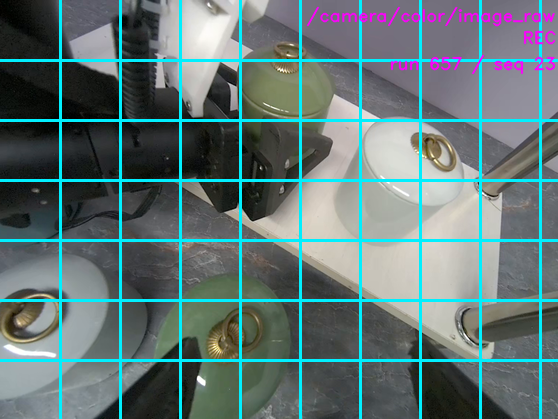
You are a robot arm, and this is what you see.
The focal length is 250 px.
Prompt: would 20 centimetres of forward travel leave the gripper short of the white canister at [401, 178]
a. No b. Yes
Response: a. No

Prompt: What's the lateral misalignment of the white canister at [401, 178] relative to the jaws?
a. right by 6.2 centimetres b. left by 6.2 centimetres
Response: a. right by 6.2 centimetres

